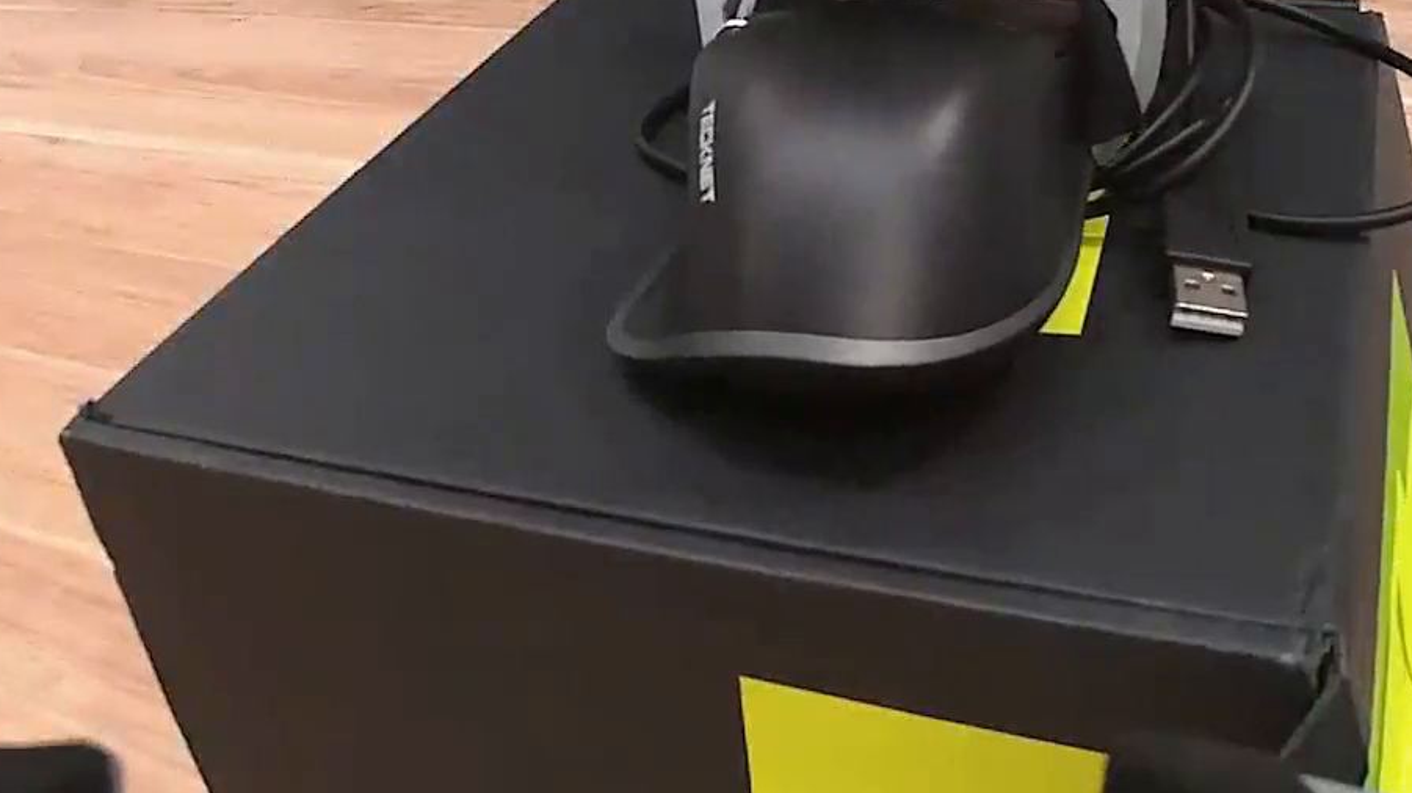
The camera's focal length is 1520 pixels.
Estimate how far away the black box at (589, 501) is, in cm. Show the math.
Physical size ≈ 21.2 cm
Endpoints: (149, 357), (1366, 757)
Size in pixels = √((1366 − 149)² + (757 − 357)²) = 1281 px
Distance = focal length × physical size / size in pixels = 1520 × 21.2 / 1281 = 25.2 cm
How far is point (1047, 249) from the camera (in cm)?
23.8
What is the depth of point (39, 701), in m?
0.434
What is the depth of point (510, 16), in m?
0.856
